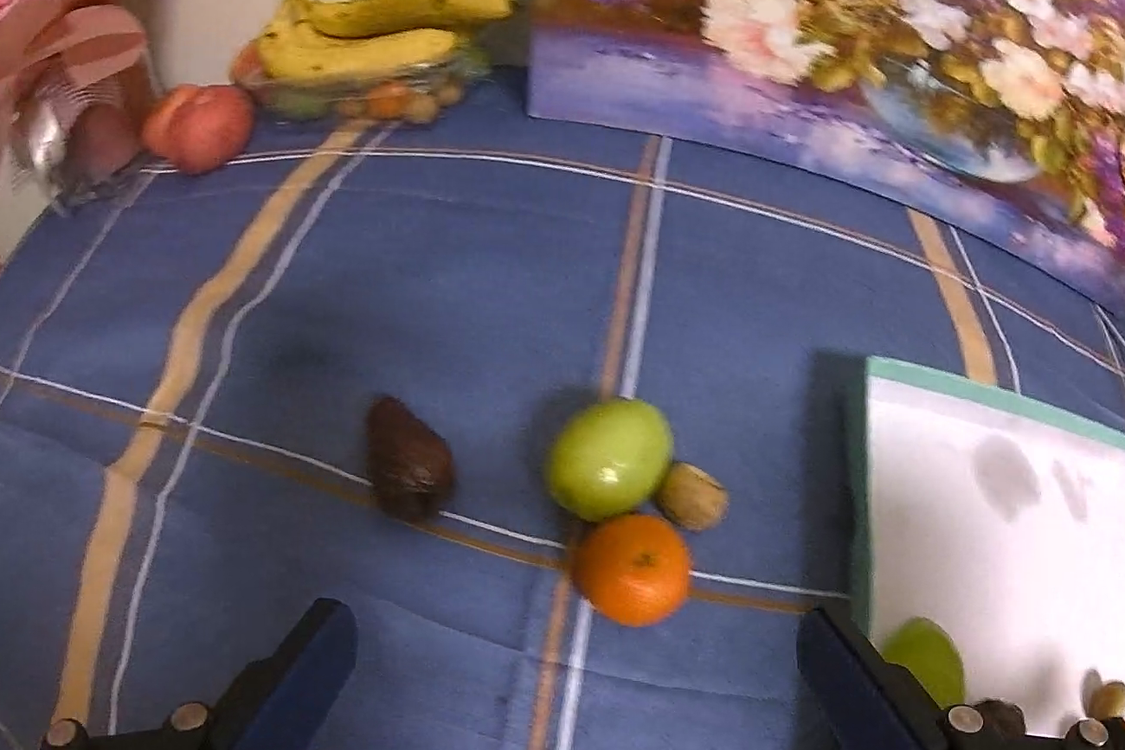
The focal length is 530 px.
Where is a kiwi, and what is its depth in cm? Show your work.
Position in the image: (691, 498)
Edge pixels: (661, 482), (724, 517)
Size in pixels = √((724 - 661)² + (517 - 482)²) = 72 px
True size ≈ 2.8 cm
Depth = focal length × true size / size in pixels = 530 × 2.8 / 72 = 20.6 cm
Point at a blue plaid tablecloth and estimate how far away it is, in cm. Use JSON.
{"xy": [408, 289], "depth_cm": 24.8}
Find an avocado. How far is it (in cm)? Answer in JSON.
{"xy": [408, 459], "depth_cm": 18.6}
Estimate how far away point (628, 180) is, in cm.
29.3
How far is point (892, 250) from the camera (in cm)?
28.4
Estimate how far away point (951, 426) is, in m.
0.224
